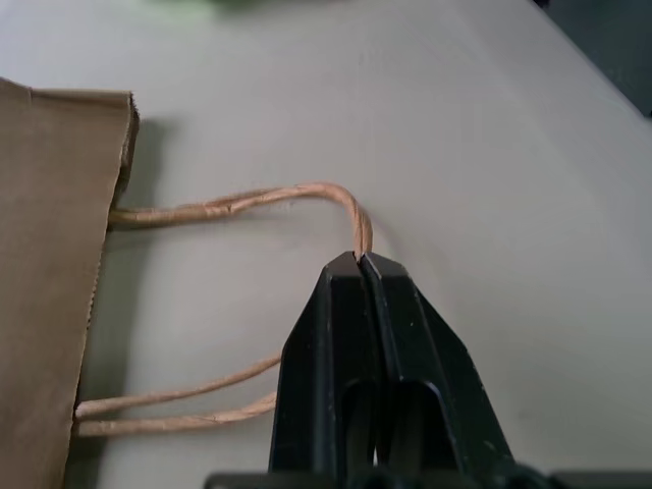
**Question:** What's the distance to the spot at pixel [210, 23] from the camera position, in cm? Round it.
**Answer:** Approximately 23 centimetres

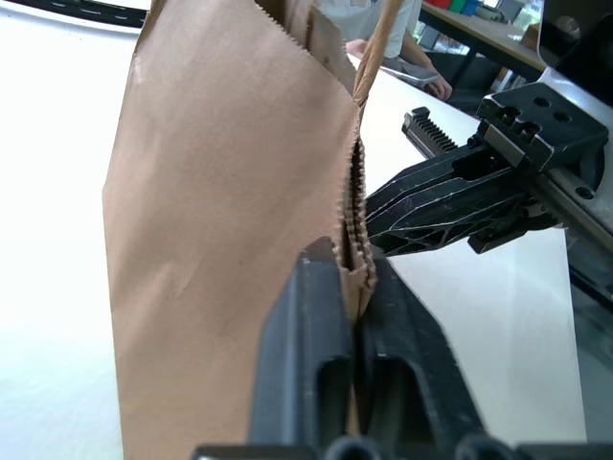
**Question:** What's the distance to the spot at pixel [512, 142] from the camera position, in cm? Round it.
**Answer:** Approximately 13 centimetres

